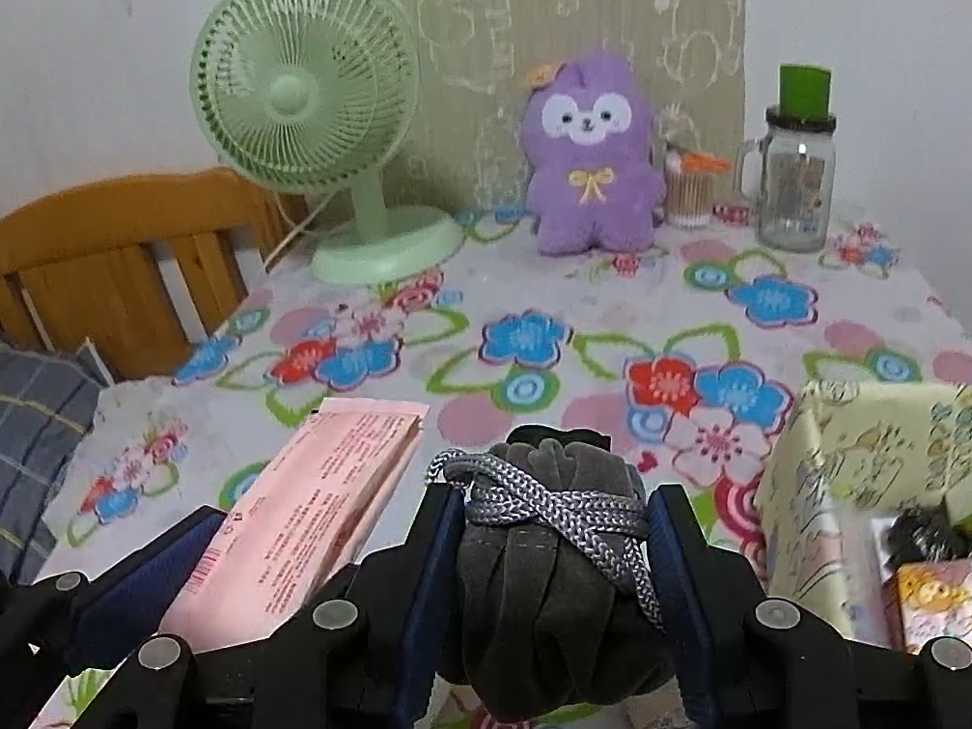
**Question:** Which way, right or left, should you tell someone standing in front of the camera and facing it to turn so the pink pack is straight ahead?
**Answer:** Right

**Question:** If the picture were flipped upside down, would the pink pack be above the dark grey drawstring pouch?
**Answer:** No

**Question:** If the camera were centred on the green fan and should pan to centre the purple plush, which pan direction would be an error, left or right?
**Answer:** Left

**Question:** If the camera were focused on the dark grey drawstring pouch, would switching to the purple plush mean focusing farther away?
**Answer:** Yes

**Question:** For someone facing the lens head-on, which arm, right or left, could reach the pink pack without crossing their body?
**Answer:** Right

**Question:** If the camera focused exactly on the purple plush, would the dark grey drawstring pouch be blurred because it lies behind the focus or in front of the focus?
**Answer:** In front of the focus

